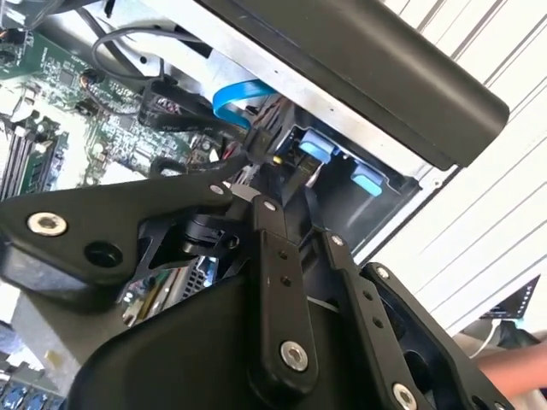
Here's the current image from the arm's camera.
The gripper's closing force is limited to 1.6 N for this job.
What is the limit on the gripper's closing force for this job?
1.6 N
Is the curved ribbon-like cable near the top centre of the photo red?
No, it is not.
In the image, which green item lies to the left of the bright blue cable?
A circuit board
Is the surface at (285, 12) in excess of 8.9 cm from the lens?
Yep
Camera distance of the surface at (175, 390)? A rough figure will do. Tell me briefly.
6 cm from the camera.
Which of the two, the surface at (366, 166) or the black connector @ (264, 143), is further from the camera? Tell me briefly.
Farther: the surface at (366, 166)
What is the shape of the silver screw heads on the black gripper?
Round
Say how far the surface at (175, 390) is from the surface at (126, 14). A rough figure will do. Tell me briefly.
About 21 cm apart.
